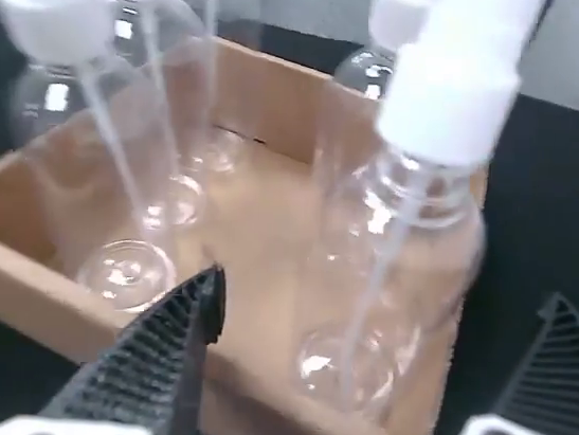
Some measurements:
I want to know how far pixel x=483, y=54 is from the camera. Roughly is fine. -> roughly 0.09 m
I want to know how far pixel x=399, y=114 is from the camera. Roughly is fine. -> roughly 0.10 m
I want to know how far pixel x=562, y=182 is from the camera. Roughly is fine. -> roughly 0.26 m
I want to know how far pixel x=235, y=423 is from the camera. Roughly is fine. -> roughly 0.14 m
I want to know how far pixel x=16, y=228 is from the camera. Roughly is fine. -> roughly 0.19 m
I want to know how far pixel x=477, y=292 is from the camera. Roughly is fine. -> roughly 0.21 m
